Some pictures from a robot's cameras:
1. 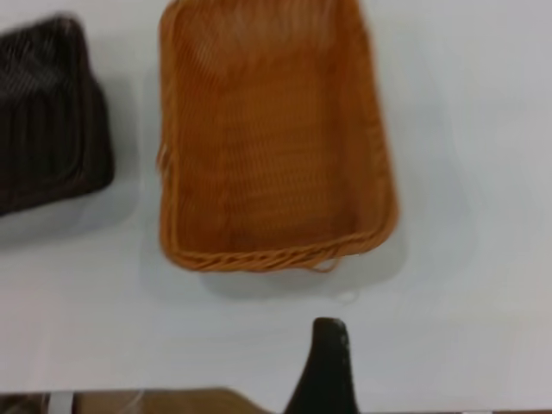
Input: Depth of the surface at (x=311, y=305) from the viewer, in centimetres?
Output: about 47.4 cm
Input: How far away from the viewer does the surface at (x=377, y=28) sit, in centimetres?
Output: about 57.0 cm
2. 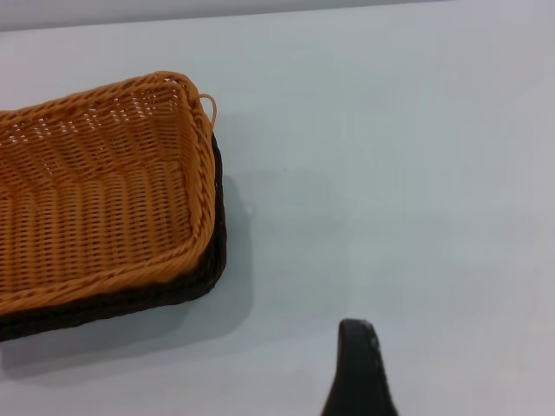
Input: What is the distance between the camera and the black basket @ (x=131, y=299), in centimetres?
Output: about 45.7 cm
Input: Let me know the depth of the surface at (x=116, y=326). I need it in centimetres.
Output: about 51.2 cm
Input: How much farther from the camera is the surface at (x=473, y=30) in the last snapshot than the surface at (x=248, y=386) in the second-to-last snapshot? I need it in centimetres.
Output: 20.3 cm
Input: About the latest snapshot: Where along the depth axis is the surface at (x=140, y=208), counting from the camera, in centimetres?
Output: about 54.4 cm
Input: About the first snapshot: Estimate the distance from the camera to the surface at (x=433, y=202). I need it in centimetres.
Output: about 48.7 cm
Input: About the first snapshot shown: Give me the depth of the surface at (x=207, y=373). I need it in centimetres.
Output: about 46.9 cm
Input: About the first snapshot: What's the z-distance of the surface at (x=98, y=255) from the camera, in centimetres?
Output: about 53.3 cm
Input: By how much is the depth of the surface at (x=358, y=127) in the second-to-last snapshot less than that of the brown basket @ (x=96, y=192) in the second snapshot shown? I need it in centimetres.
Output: 7.7 cm
